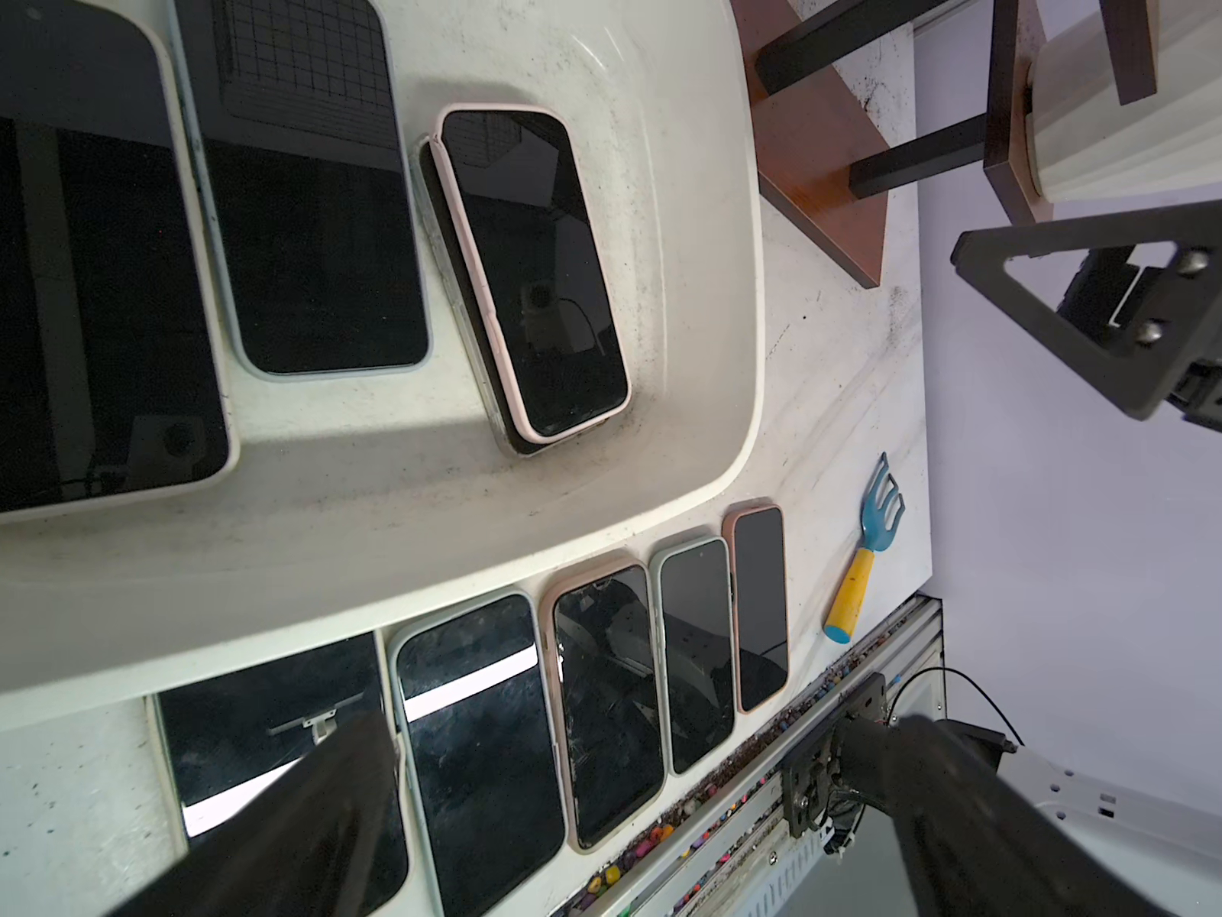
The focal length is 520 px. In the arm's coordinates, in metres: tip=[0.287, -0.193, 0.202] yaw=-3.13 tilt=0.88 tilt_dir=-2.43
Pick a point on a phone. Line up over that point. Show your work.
Phone: pixel (501, 147)
Spot straight below the gripper: (371, 590)
Gap right in the picture ≈ 0.051 m
Gap up in the picture ≈ 0.203 m
Picture right, in the arm's axes = (cos(yaw), sin(yaw)) = (cos(-3.13), sin(-3.13)) = (-1.000, -0.012)
Picture up, in the arm's axes = (-sin(yaw), cos(yaw)) = (0.012, -1.000)
Move = gap right × picture right + gap up × picture up = 0.051 × (-1.000, -0.012) + 0.203 × (0.012, -1.000) = (-0.049, -0.204) m
Target = tip + move = (0.287, -0.193) + (-0.049, -0.204) = (0.238, -0.397) m
Distance to move = √((-0.049)² + (-0.204)²) = 0.210 m
Lined up to begin with (within 0.02 m)? 0.210 ≥ 0.02, so no
